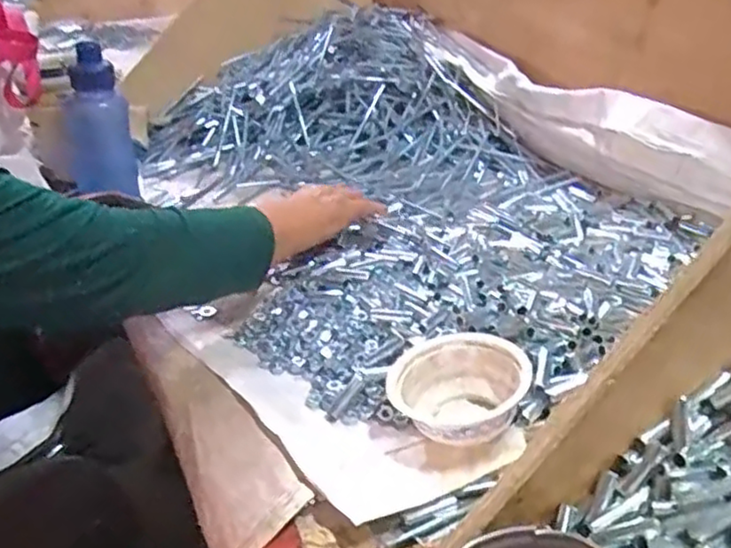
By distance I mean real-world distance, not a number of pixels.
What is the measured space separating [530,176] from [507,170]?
1.42 inches

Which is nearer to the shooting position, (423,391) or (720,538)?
(720,538)

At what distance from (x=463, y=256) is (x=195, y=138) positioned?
1.829ft

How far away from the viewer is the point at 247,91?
1120 mm

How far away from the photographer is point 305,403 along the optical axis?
61.2 cm

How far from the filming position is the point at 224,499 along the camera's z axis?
1.802ft

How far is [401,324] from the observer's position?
2.148ft

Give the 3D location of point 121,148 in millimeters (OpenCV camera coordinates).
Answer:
(-343, -177, 956)

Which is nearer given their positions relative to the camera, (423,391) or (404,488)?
(404,488)

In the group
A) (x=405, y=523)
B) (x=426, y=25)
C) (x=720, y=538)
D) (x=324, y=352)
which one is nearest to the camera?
(x=720, y=538)

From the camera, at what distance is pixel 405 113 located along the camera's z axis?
1091 millimetres

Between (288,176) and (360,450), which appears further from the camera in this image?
(288,176)

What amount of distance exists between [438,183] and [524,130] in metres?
0.15

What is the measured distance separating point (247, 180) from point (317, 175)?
0.352 feet

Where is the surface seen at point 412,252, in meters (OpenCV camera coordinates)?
(0.055, -0.026, 0.806)

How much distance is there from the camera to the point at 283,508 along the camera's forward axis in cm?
50.2

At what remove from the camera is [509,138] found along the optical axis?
1.04 metres

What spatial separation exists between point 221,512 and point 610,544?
0.955ft

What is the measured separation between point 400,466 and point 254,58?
0.84m

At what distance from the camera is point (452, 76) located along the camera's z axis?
1.09 metres

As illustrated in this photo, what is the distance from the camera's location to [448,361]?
60.9cm

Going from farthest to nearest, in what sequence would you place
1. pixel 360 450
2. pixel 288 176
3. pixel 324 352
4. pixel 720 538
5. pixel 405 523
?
1. pixel 288 176
2. pixel 324 352
3. pixel 360 450
4. pixel 405 523
5. pixel 720 538

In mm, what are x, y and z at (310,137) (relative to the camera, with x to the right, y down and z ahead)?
(-88, -220, 1101)
